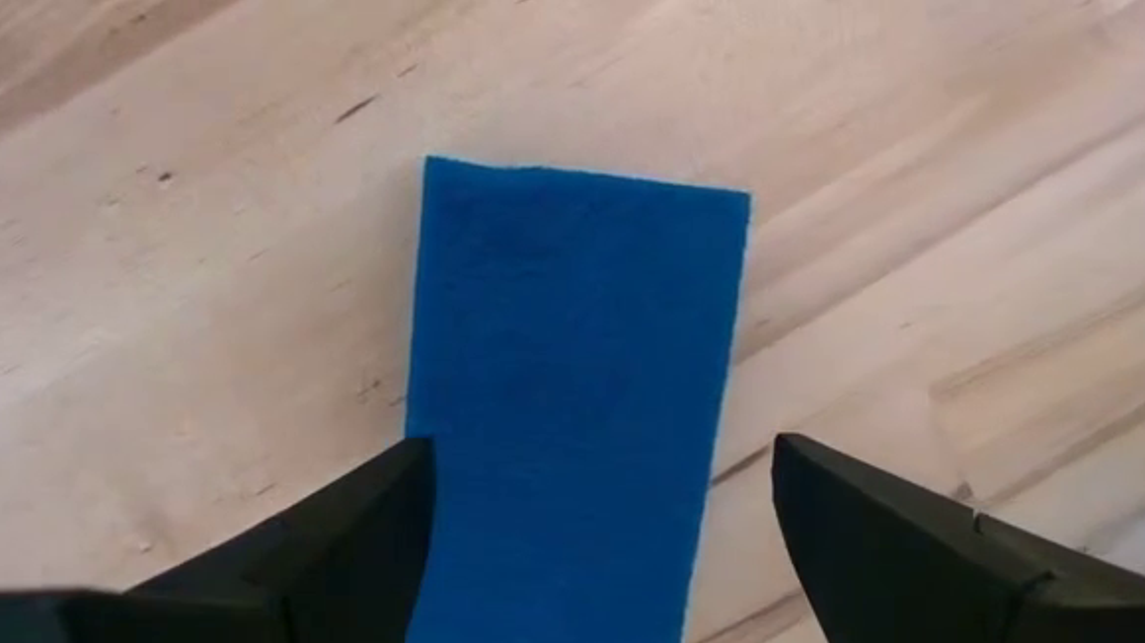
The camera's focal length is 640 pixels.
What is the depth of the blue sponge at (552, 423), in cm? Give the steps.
Physical span ~ 6.3 cm
Edges: (410, 409), (712, 439)
Apparent span = sqrt((712 - 410)**2 + (439 - 409)**2) = 303 px
Distance from the camera = focal length * physical span / apparent span = 640 * 6.3 / 303 = 13.3 cm
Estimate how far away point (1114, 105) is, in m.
0.144
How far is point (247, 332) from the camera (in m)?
0.126
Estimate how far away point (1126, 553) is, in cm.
17.2
